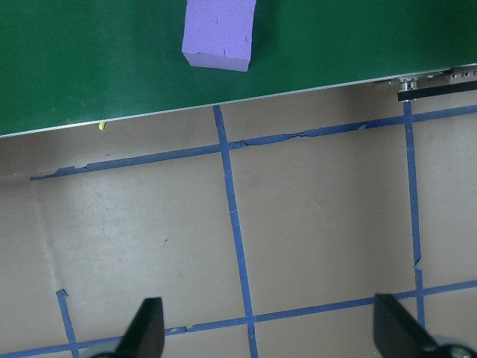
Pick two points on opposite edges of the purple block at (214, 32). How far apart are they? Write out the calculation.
Actual size ≈ 6.2 cm
Endpoints: (184, 30), (252, 36)
Apparent size = √((252 - 184)² + (36 - 30)²) = 68 px
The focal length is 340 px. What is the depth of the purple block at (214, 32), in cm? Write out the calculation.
Distance = focal length × actual size / apparent size = 340 × 6.2 / 68 = 31.0 cm
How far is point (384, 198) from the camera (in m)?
0.459
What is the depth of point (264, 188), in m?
0.451
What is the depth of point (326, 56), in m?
0.354
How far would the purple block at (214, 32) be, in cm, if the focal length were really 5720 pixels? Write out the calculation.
Distance = focal length × actual size / apparent size = 5720 × 6.2 / 68 = 521.5 cm
